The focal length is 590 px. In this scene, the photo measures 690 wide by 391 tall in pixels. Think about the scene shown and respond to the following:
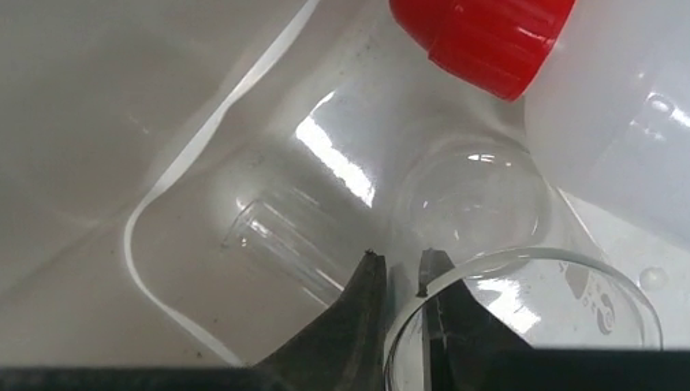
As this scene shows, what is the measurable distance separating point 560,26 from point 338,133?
3.12 inches

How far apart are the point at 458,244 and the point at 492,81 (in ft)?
0.22

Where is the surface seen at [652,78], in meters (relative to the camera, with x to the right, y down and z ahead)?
(0.063, -0.024, 0.114)

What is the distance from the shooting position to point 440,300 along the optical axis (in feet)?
0.34

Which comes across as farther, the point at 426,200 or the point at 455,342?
the point at 426,200

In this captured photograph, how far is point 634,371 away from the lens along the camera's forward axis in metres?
0.03

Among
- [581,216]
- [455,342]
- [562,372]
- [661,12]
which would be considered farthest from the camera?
[581,216]

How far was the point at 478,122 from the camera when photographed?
0.560 ft

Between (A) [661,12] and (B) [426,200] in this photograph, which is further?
(B) [426,200]

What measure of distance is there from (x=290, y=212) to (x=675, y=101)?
12.0 cm

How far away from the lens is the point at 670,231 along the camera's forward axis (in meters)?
0.13

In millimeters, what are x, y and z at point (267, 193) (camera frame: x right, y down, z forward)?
(-24, -1, 194)

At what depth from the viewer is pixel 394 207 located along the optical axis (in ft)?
0.61

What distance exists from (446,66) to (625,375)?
4.36 inches

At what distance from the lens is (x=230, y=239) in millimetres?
191

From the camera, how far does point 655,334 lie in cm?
18.2

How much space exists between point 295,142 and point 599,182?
9.3cm

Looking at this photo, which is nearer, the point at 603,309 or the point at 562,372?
the point at 562,372

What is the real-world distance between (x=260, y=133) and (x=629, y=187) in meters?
0.11

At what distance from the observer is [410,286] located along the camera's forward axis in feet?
0.38

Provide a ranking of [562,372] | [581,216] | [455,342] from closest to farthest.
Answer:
[562,372], [455,342], [581,216]

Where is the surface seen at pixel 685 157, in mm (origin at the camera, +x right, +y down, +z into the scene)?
(72, -8, 117)

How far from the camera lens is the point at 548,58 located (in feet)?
0.41
